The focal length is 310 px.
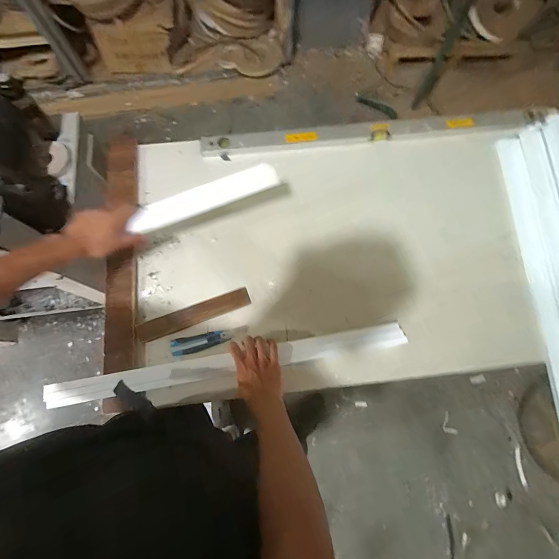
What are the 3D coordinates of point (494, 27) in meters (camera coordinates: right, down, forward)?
(1.277, -1.496, 1.855)

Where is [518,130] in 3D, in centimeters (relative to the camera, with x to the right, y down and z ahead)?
(67.6, -42.3, 88.3)

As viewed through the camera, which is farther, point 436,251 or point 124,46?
point 124,46

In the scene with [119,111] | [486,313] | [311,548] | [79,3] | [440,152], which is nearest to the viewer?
[311,548]

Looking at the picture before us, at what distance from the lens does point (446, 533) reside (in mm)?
1283

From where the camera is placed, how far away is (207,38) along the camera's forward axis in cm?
193.3

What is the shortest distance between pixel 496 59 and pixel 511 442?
2210mm

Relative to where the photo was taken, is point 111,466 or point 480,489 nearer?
point 111,466

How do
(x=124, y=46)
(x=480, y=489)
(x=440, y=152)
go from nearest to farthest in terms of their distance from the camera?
(x=440, y=152) < (x=480, y=489) < (x=124, y=46)

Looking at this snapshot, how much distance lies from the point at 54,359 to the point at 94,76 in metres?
1.642

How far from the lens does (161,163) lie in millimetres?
826

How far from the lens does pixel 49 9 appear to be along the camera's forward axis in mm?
1628

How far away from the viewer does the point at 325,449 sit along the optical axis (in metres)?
1.422

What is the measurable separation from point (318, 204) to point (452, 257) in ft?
1.248

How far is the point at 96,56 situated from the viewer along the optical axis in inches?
71.00

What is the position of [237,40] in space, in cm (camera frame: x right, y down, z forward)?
(-25.6, -145.0, 189.0)

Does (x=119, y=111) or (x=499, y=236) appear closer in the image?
(x=499, y=236)

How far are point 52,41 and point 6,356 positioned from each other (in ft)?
5.534

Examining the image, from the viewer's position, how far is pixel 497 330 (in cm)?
73.7

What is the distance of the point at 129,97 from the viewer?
1.917m

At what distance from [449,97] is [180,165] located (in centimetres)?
209.0

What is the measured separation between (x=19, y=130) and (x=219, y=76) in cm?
126.0

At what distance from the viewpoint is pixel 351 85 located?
200.8cm
